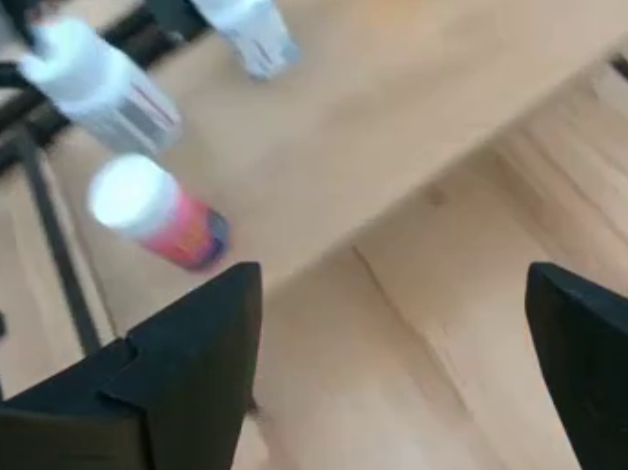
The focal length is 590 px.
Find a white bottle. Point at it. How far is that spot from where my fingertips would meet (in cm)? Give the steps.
Where the fingertips would meet: pixel (402, 285), depth ≈ 10.9 cm
White bottle: pixel (98, 88), depth ≈ 31.9 cm
Ahead = object depth − fingertip depth = 31.9 − 10.9 = 21.0 cm
Right of the fingertips ≈ -14.4 cm
Down from the fingertips ≈ -7.1 cm
Distance = √(ahead² + right² + down²) = √(21.0² + (-14.4)² + (-7.1)²) = 26.4 cm
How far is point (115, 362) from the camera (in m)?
0.067
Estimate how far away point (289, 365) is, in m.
0.454
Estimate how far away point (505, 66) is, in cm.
34.3
